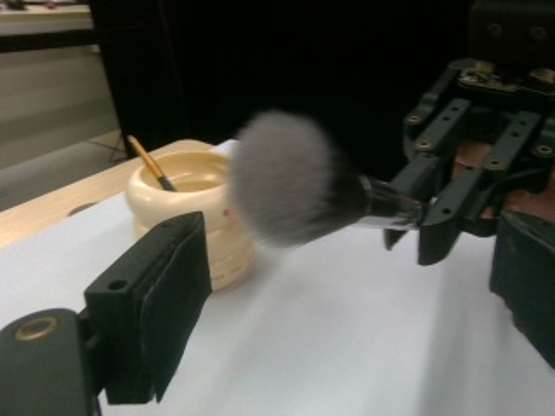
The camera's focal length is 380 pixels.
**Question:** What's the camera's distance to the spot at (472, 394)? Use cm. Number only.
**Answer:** 25.0

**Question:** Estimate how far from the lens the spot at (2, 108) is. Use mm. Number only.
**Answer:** 1350

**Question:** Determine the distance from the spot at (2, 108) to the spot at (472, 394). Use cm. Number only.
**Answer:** 159.5

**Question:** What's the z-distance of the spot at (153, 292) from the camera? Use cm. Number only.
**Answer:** 6.9

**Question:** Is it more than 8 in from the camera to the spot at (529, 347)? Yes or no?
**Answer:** Yes

